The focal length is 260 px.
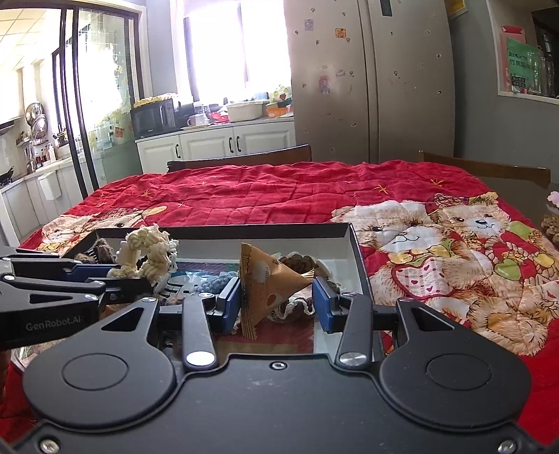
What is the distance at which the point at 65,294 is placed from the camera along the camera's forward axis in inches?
3.83

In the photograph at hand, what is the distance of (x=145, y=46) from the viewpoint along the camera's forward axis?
1813mm

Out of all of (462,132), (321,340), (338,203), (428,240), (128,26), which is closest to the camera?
(321,340)

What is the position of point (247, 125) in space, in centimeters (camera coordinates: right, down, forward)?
(-20.6, -64.8, 168.9)

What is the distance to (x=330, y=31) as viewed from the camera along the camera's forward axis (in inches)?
40.84

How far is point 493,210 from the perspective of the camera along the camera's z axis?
29.5cm

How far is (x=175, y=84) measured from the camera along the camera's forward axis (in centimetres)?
196.0

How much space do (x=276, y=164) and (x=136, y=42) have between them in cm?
224.3

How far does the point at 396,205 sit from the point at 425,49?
123.2 cm

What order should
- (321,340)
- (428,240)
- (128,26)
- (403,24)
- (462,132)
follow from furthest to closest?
(128,26) > (462,132) > (403,24) > (428,240) > (321,340)

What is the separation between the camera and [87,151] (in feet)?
4.847

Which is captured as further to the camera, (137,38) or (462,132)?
(137,38)

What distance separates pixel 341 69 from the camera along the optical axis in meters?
1.122

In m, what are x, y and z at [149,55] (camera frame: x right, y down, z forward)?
(-1.213, -1.557, 1.874)

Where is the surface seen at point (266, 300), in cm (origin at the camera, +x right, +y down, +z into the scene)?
(-0.6, 4.2, 13.2)

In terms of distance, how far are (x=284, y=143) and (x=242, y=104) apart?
0.414 meters

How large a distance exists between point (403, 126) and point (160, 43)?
217.6 centimetres

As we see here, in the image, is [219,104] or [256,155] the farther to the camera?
[219,104]

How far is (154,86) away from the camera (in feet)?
6.604

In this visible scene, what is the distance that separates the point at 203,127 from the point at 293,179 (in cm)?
150.0

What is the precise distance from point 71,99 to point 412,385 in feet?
6.922

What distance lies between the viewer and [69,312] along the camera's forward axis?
8.9 cm

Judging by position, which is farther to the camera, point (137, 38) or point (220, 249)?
point (137, 38)
